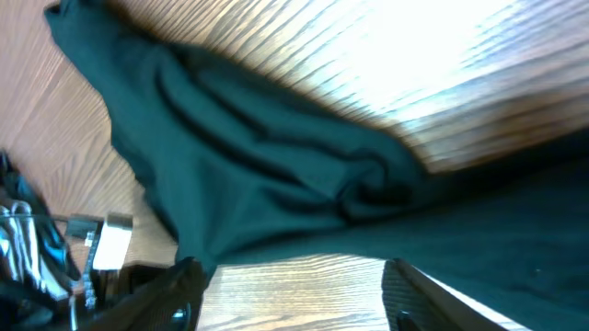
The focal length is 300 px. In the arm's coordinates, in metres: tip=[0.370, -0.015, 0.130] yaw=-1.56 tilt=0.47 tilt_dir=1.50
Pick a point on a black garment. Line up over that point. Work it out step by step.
Black garment: pixel (277, 183)
Where the gripper would land: (379, 150)
Error right in the picture ≈ -0.072 m
Error up in the picture ≈ -0.034 m
Picture right, in the arm's axes = (cos(yaw), sin(yaw)) = (cos(-1.56), sin(-1.56)) = (0.011, -1.000)
Picture up, in the arm's axes = (-sin(yaw), cos(yaw)) = (1.000, 0.011)
Move = error right · picture right + error up · picture up = -0.072 · (0.011, -1.000) + (-0.034) · (1.000, 0.011) = (-0.035, 0.072) m
New position = tip + move = (0.370, -0.015) + (-0.035, 0.072) = (0.335, 0.057) m
Length of the move = √((-0.035)² + 0.072²) = 0.080 m
Lined up before moving (within 0.02 m)? 0.080 ≥ 0.02, so no
